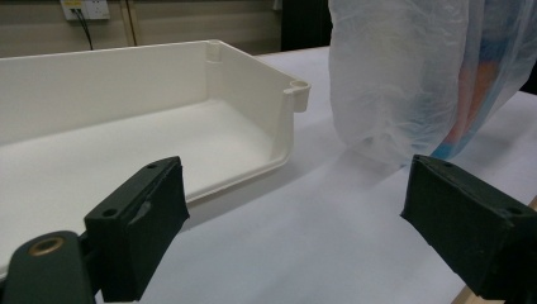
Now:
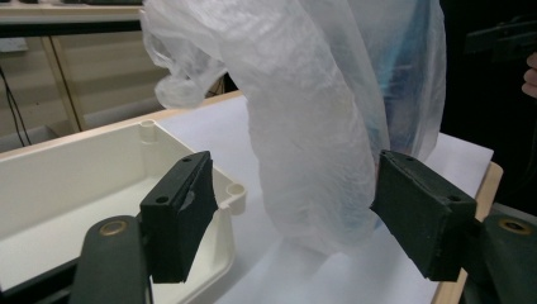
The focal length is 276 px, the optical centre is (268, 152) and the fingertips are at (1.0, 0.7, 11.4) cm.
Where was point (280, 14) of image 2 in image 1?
out of view
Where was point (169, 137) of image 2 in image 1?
[236, 55]
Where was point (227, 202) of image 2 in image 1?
[291, 89]
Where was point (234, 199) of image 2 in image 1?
[298, 89]
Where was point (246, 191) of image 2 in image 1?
[310, 86]
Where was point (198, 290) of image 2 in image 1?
[251, 173]
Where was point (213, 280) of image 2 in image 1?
[268, 168]
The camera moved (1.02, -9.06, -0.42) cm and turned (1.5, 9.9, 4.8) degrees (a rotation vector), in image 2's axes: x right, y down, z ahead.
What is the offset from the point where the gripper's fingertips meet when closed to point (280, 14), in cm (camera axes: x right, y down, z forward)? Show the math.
Same point in image 1: out of view, so can't triangulate
Depth by eye ≈ 13.3 cm
Right of the camera = (x - centre x) × depth / focal length = (280 - 268) × 13.3 / 276 = 0.6 cm
Down from the camera = (y - centre y) × depth / focal length = (14 - 152) × 13.3 / 276 = -6.7 cm
From the fingertips = (right, down, depth) - fingertips = (0.6, -6.7, 13.3) - (1.0, 0.7, 11.4) = (-0.4, -7.4, 1.9) cm
Would closing now pinch that exact spot? no
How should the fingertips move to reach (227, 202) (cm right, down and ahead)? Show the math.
Same point in image 1: (291, 89)
Lens distortion: small
Corrected for the turn = (291, 89) rotated by (-1.5, -9.9, -4.8) degrees = (238, 97)
Parallax in y = 97 - 202 = -105 px
Pixels from centre = 97 - 152 = -55 px
Depth = (focal length × move down - pixels from centre × move ahead) / parallax = (276 × (-9.06) - (-55) × (-0.42)) / (-105) = (-2500.56 - 23.1) / (-105) = -2523.66 / (-105) = 24.0 cm
Right of the camera = (x - centre x) × depth / focal length = (227 - 268) × 24.0 / 276 = -3.6 cm
Down from the camera = (y - centre y) × depth / focal length = (202 - 152) × 24.0 / 276 = 4.3 cm
From the fingertips = (right, down, depth) - fingertips = (-3.6, 4.3, 24.0) - (1.0, 0.7, 11.4) = (-4.6, 3.6, 12.6) cm
Would closing now pinch that exact spot? no
